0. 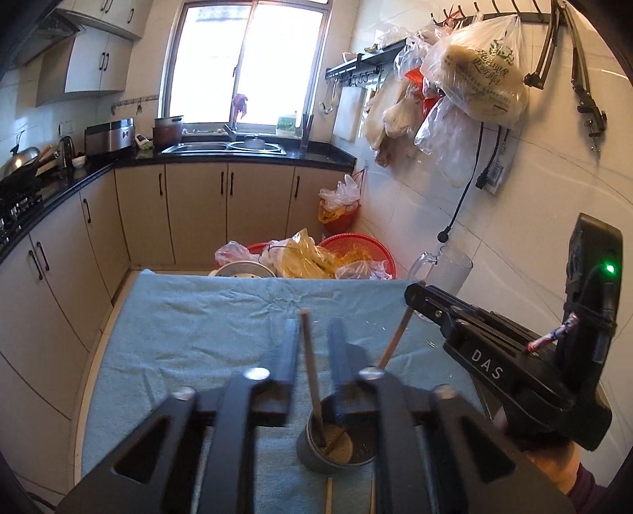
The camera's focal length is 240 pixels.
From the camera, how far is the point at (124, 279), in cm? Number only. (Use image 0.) 127.2
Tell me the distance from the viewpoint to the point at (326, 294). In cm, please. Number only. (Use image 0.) 49.5
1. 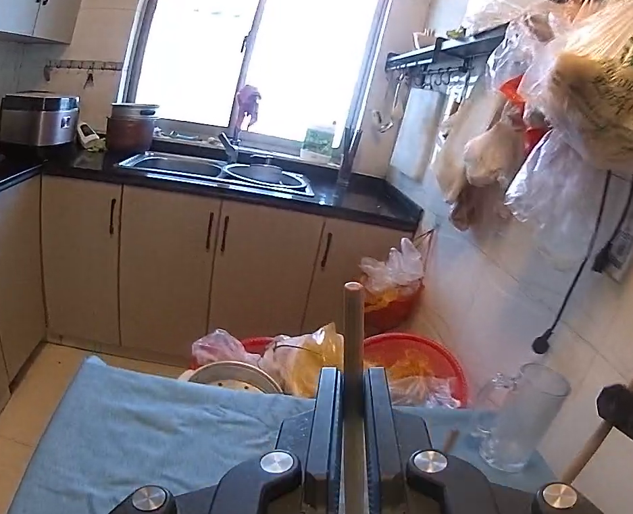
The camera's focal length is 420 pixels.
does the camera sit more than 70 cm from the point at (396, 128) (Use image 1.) Yes
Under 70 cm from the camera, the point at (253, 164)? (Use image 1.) No
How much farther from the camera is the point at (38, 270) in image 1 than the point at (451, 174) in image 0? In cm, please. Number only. 81.6
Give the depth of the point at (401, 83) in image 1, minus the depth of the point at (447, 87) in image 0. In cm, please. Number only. 132.6
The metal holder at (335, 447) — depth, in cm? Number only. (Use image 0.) 19.3
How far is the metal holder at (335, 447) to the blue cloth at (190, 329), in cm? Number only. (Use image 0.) 28.6
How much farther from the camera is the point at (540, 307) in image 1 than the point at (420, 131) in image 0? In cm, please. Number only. 21.8
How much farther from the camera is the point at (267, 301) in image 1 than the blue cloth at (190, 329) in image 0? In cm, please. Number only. 120.0
